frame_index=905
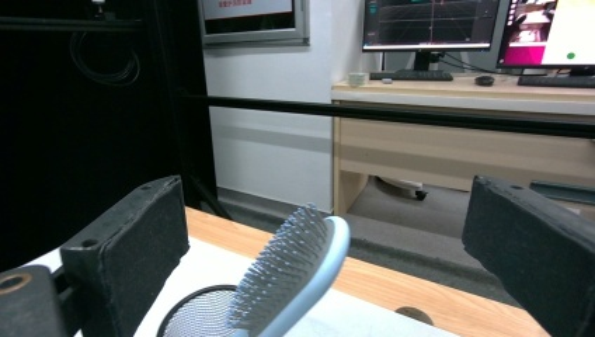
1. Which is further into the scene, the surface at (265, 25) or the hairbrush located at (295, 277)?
the surface at (265, 25)
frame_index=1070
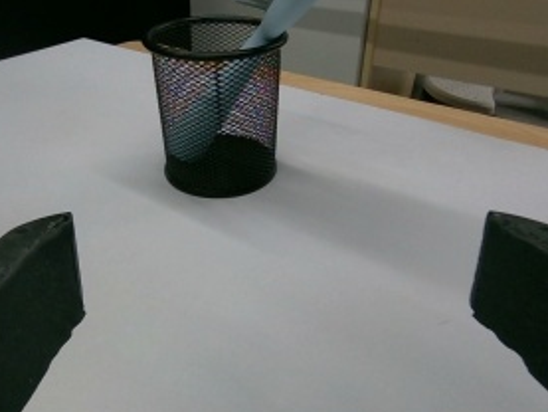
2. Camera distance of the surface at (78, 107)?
412 millimeters
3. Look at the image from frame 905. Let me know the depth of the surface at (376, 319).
363 millimeters
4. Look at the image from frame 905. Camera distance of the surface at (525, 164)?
1131 millimeters
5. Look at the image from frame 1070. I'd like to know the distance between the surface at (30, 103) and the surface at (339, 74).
1244 millimeters
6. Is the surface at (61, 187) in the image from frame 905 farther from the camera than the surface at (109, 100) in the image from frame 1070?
yes
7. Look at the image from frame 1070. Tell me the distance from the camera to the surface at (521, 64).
1253 millimeters
